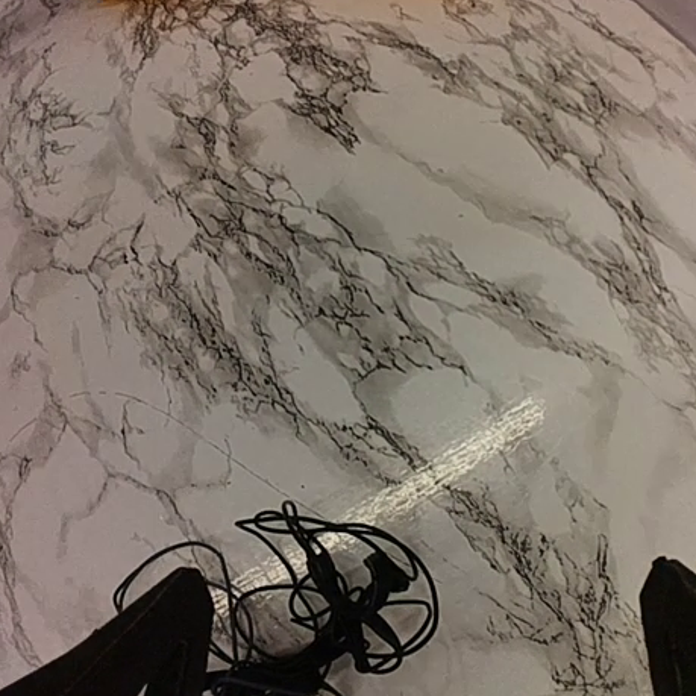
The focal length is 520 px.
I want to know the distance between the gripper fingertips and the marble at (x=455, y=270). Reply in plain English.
Straight-line range from the fingertips to the marble at (x=455, y=270): 201 mm.
